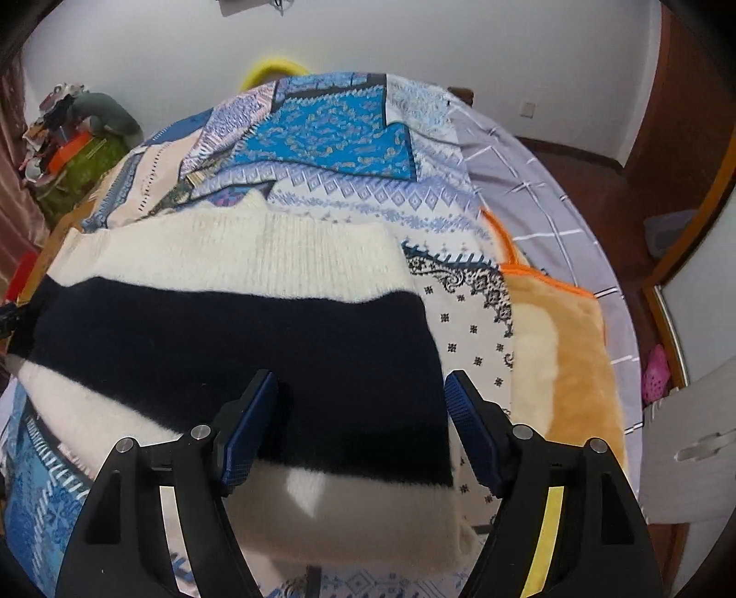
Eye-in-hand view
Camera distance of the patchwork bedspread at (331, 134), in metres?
0.357 metres
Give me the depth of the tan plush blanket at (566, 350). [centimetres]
19.3 centimetres
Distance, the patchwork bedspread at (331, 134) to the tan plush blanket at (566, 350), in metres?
0.395 metres
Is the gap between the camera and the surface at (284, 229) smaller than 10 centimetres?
Nope
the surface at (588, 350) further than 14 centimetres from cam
Yep
